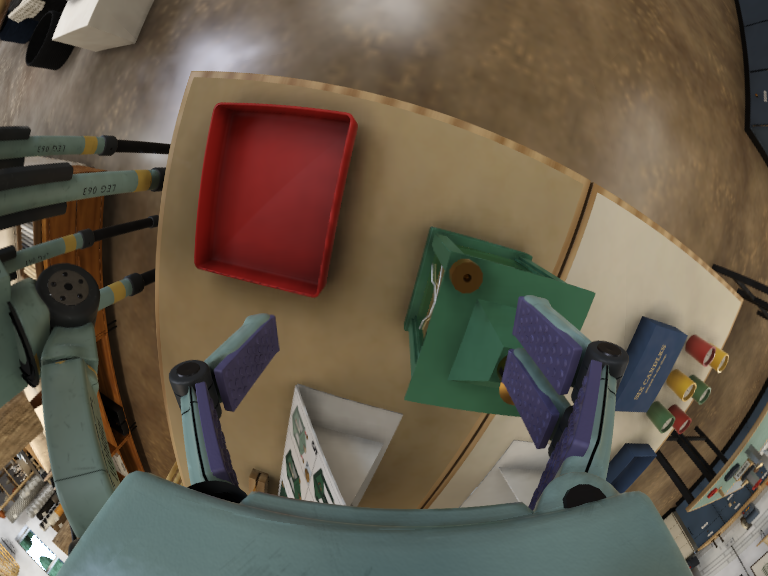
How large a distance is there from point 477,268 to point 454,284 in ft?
0.070

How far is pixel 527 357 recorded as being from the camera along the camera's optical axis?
122 mm

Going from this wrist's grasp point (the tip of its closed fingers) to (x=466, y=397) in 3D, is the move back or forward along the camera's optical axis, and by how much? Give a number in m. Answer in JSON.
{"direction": "forward", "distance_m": 0.155}

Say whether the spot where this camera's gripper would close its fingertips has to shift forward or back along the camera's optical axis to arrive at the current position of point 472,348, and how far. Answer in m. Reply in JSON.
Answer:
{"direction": "forward", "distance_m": 0.126}

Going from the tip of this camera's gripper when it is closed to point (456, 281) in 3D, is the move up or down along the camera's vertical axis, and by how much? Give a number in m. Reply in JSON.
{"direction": "up", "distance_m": 0.029}

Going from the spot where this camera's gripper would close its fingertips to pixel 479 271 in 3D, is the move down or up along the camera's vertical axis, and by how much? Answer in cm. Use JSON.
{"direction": "up", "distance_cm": 3.7}

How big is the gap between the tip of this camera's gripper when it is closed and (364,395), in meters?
0.405

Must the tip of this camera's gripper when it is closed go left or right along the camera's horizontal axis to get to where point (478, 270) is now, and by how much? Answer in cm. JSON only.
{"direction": "right", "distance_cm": 6.7}

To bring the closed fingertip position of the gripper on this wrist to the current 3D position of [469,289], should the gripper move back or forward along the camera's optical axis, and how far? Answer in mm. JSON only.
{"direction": "forward", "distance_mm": 102}

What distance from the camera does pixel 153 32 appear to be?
93.5 centimetres

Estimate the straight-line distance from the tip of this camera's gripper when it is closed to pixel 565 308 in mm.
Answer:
203

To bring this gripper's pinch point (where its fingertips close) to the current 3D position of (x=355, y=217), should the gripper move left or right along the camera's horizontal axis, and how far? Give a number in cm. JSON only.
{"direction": "left", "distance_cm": 4.3}

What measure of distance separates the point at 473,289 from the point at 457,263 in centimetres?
2.3

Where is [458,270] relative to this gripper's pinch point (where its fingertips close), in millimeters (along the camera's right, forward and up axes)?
(52, 97, 37)

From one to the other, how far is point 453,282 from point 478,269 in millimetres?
21

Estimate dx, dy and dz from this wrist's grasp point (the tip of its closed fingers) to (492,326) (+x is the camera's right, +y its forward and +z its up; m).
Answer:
(0.084, 0.111, -0.007)

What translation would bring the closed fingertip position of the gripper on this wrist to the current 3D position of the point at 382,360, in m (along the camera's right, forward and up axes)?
(-0.006, 0.347, -0.090)

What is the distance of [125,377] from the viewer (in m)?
1.648

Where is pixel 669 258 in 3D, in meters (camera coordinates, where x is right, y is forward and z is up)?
(0.525, 0.393, 0.054)

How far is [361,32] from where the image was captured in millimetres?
986
